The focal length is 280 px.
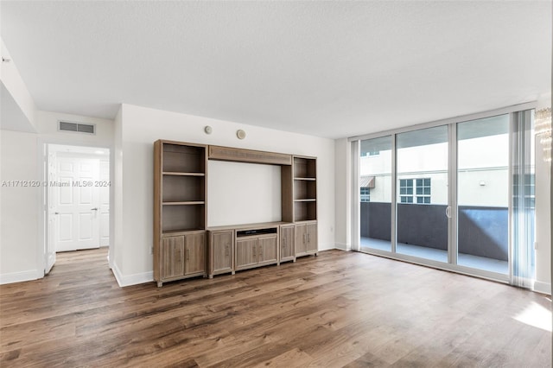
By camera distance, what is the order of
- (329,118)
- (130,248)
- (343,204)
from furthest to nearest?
(343,204) → (329,118) → (130,248)

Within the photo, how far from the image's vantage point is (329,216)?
6.33m

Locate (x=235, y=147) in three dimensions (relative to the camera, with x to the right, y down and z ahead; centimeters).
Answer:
(-72, -65, 489)

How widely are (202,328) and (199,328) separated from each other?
0.03m

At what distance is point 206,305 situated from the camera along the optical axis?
3.15 m

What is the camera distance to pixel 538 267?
368cm

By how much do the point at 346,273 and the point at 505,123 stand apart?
3258 mm

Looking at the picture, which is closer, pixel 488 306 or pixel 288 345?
pixel 288 345

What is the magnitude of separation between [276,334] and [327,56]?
2.57 m

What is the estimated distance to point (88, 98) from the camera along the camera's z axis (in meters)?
3.60

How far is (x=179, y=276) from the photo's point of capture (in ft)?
12.8

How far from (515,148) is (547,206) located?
0.86m

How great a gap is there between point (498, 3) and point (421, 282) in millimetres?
3410

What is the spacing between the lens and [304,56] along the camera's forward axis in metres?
2.52

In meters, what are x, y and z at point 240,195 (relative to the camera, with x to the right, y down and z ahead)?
(-0.65, 0.21, 5.02)

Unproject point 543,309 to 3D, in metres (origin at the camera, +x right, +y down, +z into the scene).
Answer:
(2.95, 1.39, 3.07)

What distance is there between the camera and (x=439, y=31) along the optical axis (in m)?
2.10

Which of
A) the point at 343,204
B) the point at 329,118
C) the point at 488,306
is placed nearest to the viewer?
the point at 488,306

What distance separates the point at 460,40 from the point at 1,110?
14.8 feet

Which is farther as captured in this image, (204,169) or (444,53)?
(204,169)

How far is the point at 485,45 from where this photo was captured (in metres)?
2.29

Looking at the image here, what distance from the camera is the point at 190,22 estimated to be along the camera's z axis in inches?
79.4

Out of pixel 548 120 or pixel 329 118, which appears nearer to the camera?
pixel 548 120
